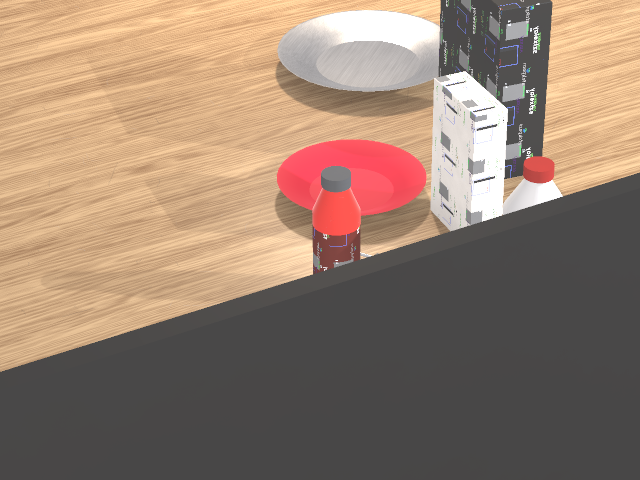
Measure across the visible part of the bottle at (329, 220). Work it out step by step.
Physical span ≈ 4.8 cm
Opposite edges: (312, 220), (360, 220)
Span in pixels = 360 - 312 = 48 px
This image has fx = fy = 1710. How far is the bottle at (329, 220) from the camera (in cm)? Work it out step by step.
Depth = focal length × physical span / span in pixels = 1710 × 4.8 / 48 = 171.0 cm
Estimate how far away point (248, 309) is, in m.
1.24
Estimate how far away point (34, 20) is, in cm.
232.9
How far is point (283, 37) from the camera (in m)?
2.22
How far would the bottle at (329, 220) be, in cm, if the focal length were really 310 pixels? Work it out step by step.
Depth = focal length × physical span / span in pixels = 310 × 4.8 / 48 = 31.0 cm
